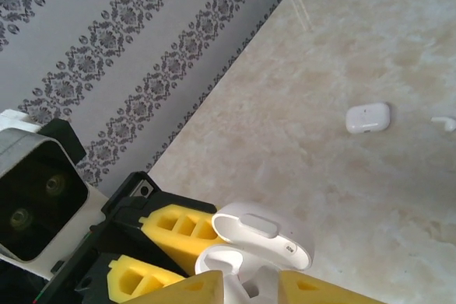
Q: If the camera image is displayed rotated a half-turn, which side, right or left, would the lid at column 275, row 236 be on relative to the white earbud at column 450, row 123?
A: right
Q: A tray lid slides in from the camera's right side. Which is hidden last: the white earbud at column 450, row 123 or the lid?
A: the lid
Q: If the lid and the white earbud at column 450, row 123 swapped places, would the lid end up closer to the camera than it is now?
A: no
